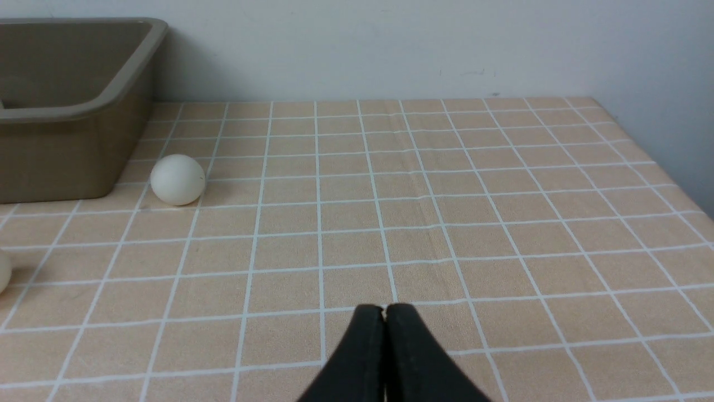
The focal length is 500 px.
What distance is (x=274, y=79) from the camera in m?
0.56

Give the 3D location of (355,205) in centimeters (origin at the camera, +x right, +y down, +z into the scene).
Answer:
(-1.0, -0.4, 41.3)

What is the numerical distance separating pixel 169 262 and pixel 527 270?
0.827ft

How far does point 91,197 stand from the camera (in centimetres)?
41.8

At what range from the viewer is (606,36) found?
0.53 metres

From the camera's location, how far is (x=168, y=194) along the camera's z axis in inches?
15.56

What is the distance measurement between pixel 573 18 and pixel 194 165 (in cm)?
40.3

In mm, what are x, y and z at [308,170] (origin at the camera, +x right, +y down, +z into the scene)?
(-54, -36, 456)

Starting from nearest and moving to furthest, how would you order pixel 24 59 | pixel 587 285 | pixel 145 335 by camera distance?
pixel 145 335 → pixel 587 285 → pixel 24 59

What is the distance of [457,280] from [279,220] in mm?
146

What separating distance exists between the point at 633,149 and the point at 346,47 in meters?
0.30

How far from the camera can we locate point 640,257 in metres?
0.36

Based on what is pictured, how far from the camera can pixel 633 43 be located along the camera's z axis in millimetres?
540

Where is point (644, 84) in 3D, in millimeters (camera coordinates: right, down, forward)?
(309, -140, 568)

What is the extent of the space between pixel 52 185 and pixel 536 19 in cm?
47.3

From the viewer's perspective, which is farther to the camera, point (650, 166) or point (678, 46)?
point (678, 46)

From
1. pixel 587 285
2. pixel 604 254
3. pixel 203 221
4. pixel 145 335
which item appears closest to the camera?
pixel 145 335

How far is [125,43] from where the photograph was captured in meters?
0.51

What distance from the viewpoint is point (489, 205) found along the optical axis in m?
0.41

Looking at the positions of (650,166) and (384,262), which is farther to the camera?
(650,166)

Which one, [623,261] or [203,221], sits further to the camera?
[203,221]

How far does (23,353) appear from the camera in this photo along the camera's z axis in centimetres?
29.7

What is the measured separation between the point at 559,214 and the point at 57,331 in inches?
14.19
